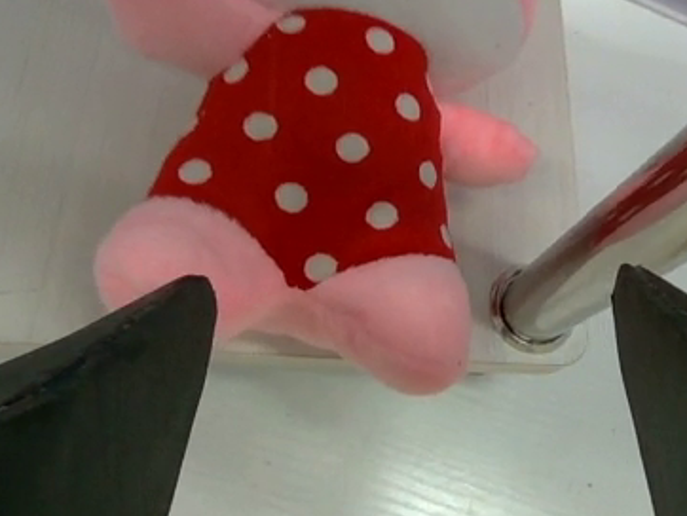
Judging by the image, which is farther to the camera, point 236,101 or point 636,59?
point 636,59

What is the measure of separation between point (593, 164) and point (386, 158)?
19.3 cm

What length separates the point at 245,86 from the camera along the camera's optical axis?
202 mm

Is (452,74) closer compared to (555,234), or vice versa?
(452,74)

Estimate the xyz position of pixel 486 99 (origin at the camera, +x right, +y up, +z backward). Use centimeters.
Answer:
(5.5, 6.1, -28.0)

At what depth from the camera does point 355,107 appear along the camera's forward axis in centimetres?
19.7

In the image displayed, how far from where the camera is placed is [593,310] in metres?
0.213

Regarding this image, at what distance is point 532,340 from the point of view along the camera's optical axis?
0.252 m

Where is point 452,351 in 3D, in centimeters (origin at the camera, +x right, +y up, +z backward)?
(2.9, -2.4, -19.6)

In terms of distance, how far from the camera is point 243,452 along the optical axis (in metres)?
0.296

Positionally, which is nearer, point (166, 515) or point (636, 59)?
point (166, 515)

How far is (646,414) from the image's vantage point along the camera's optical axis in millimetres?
126

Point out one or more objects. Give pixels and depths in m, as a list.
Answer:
- pink polka-dot toy [312,110]: 0.196 m

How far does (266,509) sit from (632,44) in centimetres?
29.0

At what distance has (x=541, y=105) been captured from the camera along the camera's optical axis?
28.3 cm

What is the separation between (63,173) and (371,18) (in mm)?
115

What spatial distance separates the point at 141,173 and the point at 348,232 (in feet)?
0.303

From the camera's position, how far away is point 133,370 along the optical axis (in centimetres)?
11.7
